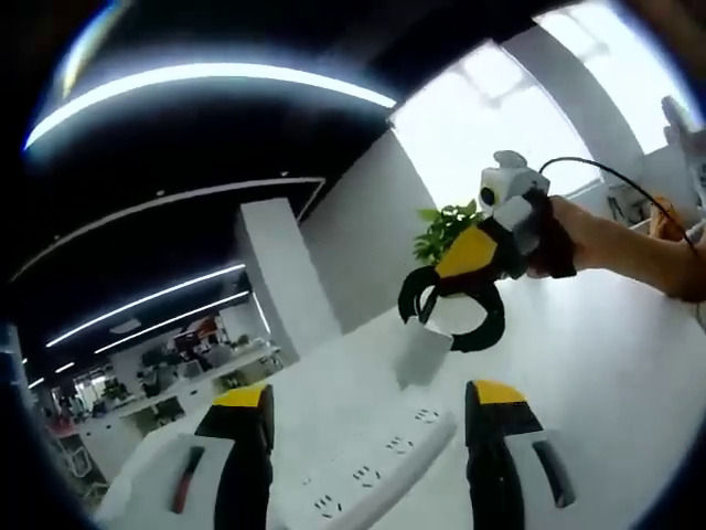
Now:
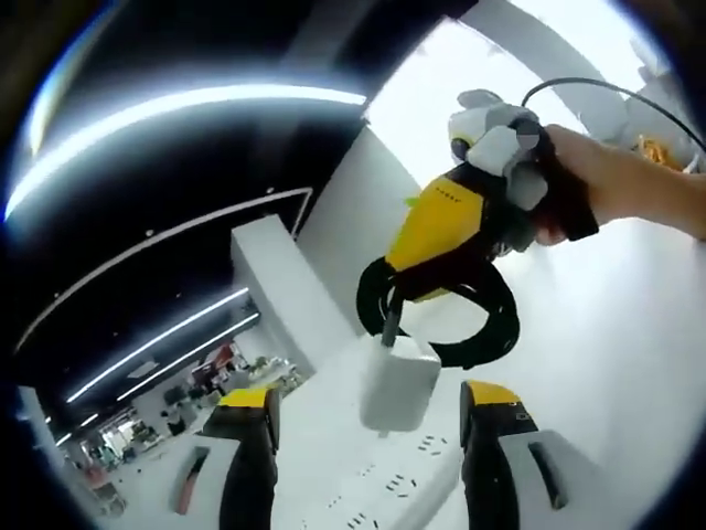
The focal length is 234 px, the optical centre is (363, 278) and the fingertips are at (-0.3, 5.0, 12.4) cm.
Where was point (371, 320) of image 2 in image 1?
[406, 309]
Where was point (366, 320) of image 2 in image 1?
[402, 308]
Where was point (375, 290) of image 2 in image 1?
[413, 289]
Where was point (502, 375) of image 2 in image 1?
[487, 361]
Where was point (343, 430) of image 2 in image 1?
[341, 404]
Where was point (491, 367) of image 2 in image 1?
[482, 352]
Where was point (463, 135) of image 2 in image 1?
[492, 187]
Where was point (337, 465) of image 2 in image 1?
[337, 431]
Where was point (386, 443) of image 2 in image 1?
[393, 404]
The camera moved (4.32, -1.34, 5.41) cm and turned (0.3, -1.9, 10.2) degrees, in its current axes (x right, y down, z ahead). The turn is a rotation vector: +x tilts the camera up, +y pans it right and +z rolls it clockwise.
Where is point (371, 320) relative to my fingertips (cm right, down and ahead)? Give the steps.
In image 1: (406, 309)
Lens distortion: small
Without the rotation = (406, 309) rotated by (-0.3, 1.9, -10.2) degrees = (419, 302)
Parallax in x = 419 - 371 = 48 px
Pixels from centre = 419 - 363 = 56 px
Depth = (focal length * move right - pixels from centre * move ahead) / parallax = (234 * 4.32 - 56 * 5.41) / 48 = (1010.88 - 302.96) / 48 = 707.92 / 48 = 14.7 cm
Right of the camera = (x - centre x) * depth / focal length = (371 - 363) * 14.7 / 234 = 0.5 cm
Down from the camera = (y - centre y) * depth / focal length = (320 - 278) * 14.7 / 234 = 2.6 cm
Offset = (right, down, depth) - fingertips = (0.5, 2.6, 14.7) - (-0.3, 5.0, 12.4) = (0.8, -2.4, 2.3) cm
If I closed now, would that point be between the fingertips? no
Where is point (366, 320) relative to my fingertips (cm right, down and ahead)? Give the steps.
In image 1: (402, 308)
Lens distortion: small
Without the rotation = (402, 308) rotated by (-0.3, 1.9, -10.2) degrees = (415, 301)
Parallax in x = 415 - 366 = 49 px
Pixels from centre = 415 - 363 = 52 px
Depth = (focal length * move right - pixels from centre * move ahead) / parallax = (234 * 4.32 - 52 * 5.41) / 49 = (1010.88 - 281.32) / 49 = 729.56 / 49 = 14.9 cm
Right of the camera = (x - centre x) * depth / focal length = (366 - 363) * 14.9 / 234 = 0.2 cm
Down from the camera = (y - centre y) * depth / focal length = (320 - 278) * 14.9 / 234 = 2.7 cm
Offset = (right, down, depth) - fingertips = (0.2, 2.7, 14.9) - (-0.3, 5.0, 12.4) = (0.5, -2.3, 2.5) cm
If I closed now, would that point be between the fingertips? no
